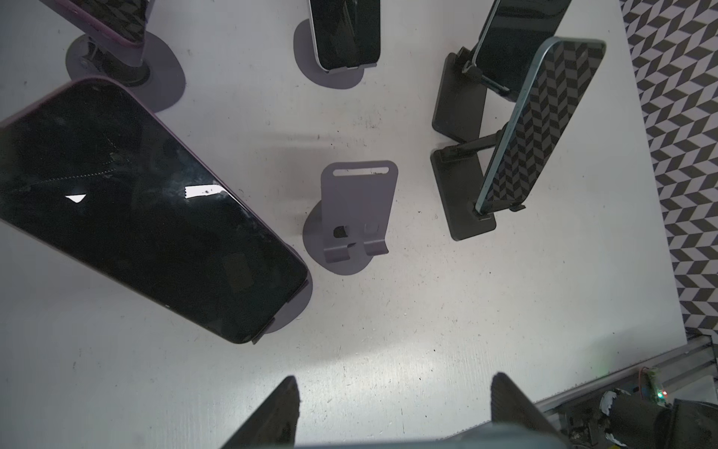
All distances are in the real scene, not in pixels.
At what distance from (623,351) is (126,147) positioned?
0.64 meters

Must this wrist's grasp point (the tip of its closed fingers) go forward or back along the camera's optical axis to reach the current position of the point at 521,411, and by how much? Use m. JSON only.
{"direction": "back", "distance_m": 0.025}

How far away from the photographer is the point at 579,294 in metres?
0.40

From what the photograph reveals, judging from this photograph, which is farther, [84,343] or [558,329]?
[558,329]

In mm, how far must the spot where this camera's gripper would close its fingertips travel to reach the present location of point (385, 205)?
142

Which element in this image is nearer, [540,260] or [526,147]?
[526,147]

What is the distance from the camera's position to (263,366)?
0.25 m

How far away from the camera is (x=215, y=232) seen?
166 mm

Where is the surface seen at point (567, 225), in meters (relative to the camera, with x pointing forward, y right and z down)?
(0.411, 0.303, -0.025)

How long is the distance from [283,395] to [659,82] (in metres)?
0.85

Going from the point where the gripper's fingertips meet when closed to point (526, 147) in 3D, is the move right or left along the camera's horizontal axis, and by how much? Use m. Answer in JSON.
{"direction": "right", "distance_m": 0.140}

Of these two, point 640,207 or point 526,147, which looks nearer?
point 526,147

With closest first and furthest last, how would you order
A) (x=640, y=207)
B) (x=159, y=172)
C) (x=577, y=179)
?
(x=159, y=172) → (x=577, y=179) → (x=640, y=207)

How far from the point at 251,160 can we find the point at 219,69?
9.9 centimetres

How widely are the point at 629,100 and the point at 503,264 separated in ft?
1.60

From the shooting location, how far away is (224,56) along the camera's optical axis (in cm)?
27.4

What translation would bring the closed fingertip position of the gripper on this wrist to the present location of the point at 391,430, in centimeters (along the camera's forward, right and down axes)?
(18.2, 1.0, 14.5)

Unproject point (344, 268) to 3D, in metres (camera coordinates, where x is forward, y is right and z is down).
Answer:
(0.285, -0.041, 0.030)

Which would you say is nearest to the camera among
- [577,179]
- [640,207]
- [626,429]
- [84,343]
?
[84,343]

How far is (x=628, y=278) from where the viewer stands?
0.44 meters

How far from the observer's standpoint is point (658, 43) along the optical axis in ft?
1.75

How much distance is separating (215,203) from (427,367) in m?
0.27

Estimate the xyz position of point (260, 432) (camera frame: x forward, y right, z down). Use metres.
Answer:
(0.067, -0.032, 0.048)

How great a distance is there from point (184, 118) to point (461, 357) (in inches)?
15.63

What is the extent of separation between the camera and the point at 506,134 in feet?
0.75

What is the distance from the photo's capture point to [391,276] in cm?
30.2

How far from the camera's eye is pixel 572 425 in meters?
0.35
